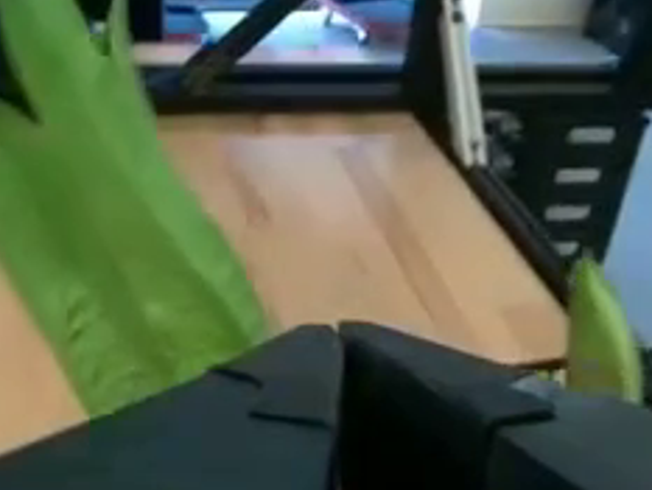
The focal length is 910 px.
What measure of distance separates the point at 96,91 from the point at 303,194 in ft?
1.647

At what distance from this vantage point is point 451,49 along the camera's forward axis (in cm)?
84.3

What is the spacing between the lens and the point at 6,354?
519mm

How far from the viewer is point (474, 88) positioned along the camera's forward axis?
0.847 metres

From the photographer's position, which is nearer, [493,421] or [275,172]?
[493,421]

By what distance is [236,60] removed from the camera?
83.4 centimetres

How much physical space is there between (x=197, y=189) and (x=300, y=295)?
164 millimetres

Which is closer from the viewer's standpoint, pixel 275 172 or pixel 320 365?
pixel 320 365

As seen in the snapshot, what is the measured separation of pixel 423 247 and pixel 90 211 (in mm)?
457

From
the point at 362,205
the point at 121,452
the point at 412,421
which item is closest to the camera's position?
the point at 121,452

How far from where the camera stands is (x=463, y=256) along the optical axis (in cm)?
66.7

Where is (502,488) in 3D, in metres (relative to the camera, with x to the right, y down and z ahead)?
(0.012, 0.016, 0.062)

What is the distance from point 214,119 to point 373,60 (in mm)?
196

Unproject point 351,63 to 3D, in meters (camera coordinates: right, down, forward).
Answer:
(0.024, -0.186, 0.926)

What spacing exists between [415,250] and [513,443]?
0.608 m

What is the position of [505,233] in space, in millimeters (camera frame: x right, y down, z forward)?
(135, -9, 708)

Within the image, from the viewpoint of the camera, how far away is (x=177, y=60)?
0.918m

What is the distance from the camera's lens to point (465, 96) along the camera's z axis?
0.837 metres

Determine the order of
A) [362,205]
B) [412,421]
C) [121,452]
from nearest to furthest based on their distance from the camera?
[121,452]
[412,421]
[362,205]

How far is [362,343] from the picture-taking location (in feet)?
0.325

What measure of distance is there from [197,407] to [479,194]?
704mm

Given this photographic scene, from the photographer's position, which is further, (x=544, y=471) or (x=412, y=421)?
(x=412, y=421)

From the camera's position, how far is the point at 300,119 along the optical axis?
85.8 centimetres
